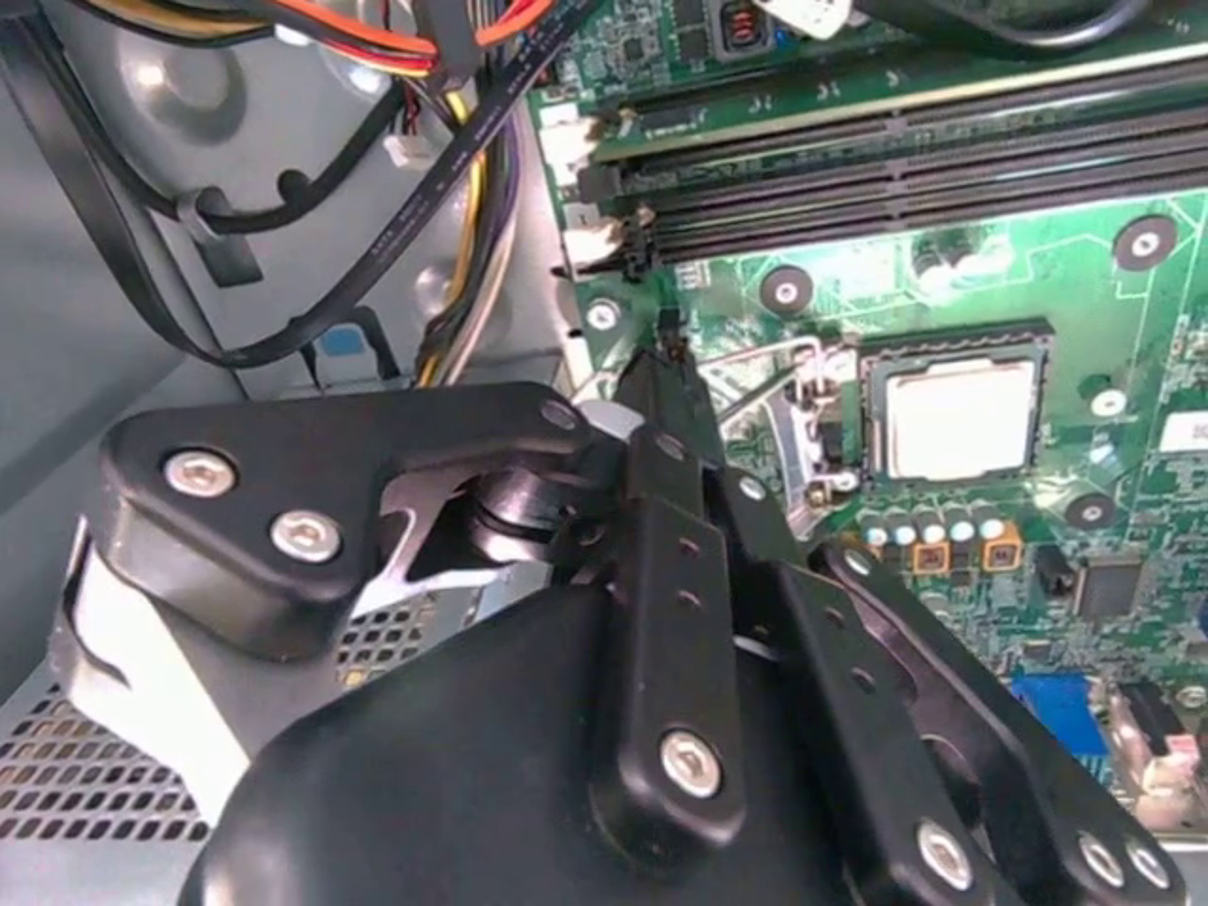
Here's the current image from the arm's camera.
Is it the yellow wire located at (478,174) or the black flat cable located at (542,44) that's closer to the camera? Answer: The black flat cable.
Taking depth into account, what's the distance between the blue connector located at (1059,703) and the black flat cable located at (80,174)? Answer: 27.8 centimetres.
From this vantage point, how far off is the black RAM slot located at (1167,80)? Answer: 13.5 centimetres.
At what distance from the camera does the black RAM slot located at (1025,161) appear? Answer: 14.6 centimetres.
